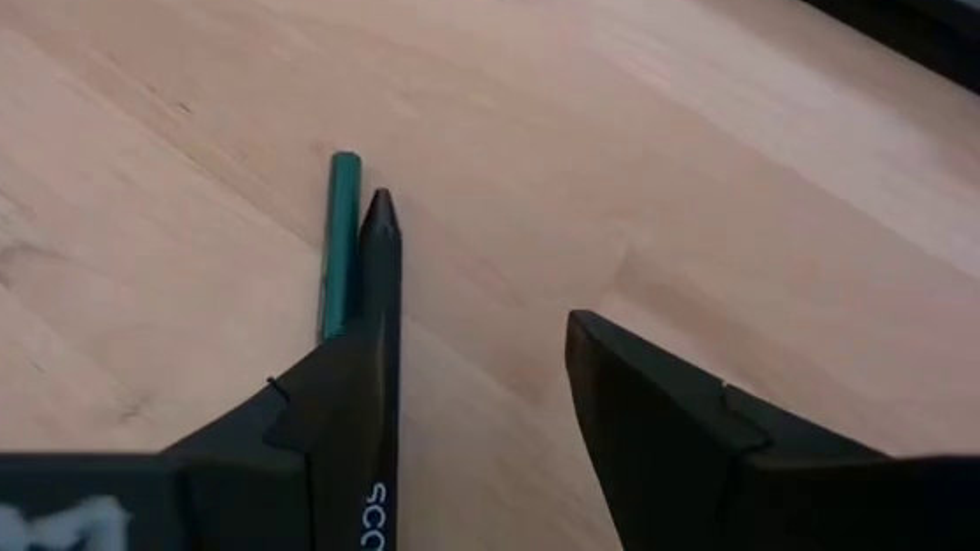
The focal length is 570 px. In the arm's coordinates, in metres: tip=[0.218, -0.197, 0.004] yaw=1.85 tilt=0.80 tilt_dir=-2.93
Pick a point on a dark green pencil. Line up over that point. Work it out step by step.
Dark green pencil: pixel (340, 243)
Where the gripper would land: (463, 352)
Error right in the picture ~ -0.028 m
Error up in the picture ~ 0.023 m
Picture right, in the arm's axes = (cos(yaw), sin(yaw)) = (cos(1.85), sin(1.85)) = (-0.276, 0.961)
Picture up, in the arm's axes = (-sin(yaw), cos(yaw)) = (-0.961, -0.276)
Move = error right * picture right + error up * picture up = -0.028 * (-0.276, 0.961) + 0.023 * (-0.961, -0.276) = (-0.014, -0.033) m
Goal = tip + move = (0.218, -0.197) + (-0.014, -0.033) = (0.204, -0.230) m
Length of the move = sqrt((-0.014)**2 + (-0.033)**2) = 0.036 m
Lined up already (within 0.02 m)? 0.036 >= 0.02, so no
